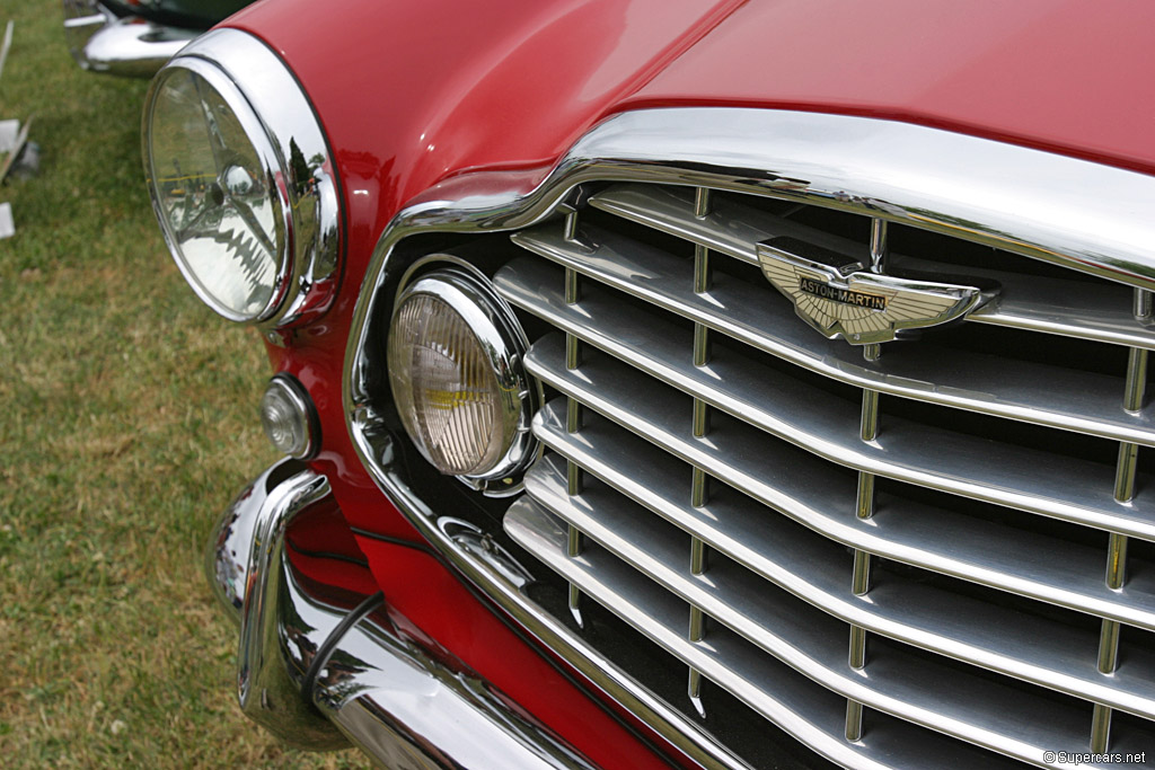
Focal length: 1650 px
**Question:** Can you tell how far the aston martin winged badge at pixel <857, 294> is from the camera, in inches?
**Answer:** 30.2 inches

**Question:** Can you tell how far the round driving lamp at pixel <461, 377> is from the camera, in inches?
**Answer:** 39.7 inches

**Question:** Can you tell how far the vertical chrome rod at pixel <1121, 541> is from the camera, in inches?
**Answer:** 30.0 inches

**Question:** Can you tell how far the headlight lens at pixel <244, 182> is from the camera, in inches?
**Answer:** 42.3 inches

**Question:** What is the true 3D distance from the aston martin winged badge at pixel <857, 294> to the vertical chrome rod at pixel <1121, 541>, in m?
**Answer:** 0.167 metres

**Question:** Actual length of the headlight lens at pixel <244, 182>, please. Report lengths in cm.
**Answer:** 19.6 centimetres

